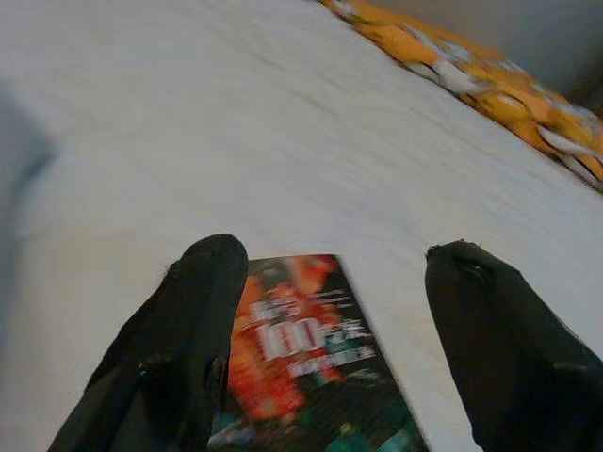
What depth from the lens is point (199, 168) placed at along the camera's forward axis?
382 millimetres

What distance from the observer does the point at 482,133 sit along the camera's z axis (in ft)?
2.647

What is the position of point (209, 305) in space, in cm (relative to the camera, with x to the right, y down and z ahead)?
(-1.8, 1.5, 7.4)

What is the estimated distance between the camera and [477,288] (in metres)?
0.078

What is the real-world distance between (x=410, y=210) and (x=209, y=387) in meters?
0.425

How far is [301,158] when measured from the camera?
46.1 cm

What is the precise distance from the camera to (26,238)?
0.263 m

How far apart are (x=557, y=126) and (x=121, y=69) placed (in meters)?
0.878

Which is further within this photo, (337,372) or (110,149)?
(110,149)

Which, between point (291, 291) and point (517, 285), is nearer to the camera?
point (517, 285)

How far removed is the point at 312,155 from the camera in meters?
0.476

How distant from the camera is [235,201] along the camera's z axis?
36.5cm

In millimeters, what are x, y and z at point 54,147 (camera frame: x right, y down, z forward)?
(-216, -69, 332)

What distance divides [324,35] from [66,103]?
2.102 feet

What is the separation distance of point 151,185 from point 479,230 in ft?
1.300

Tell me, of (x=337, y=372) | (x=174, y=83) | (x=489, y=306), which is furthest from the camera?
(x=174, y=83)

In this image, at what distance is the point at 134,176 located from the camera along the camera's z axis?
1.121 feet

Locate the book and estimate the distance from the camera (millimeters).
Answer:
(301, 358), 260 millimeters
